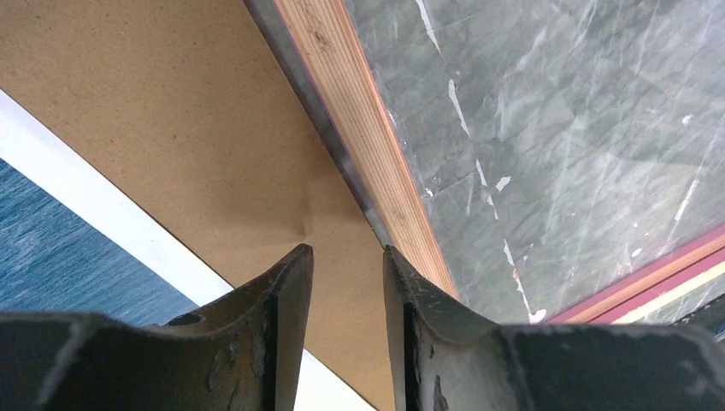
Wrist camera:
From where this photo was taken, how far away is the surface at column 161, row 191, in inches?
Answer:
~5.3 in
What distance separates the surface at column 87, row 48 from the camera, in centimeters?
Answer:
~10.6 cm
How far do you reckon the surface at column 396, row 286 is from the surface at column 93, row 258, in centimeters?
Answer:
~11.7 cm
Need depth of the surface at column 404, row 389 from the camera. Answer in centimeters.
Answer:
~8.2 cm
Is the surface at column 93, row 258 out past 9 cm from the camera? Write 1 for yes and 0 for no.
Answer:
1
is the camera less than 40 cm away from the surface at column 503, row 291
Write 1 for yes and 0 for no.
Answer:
1
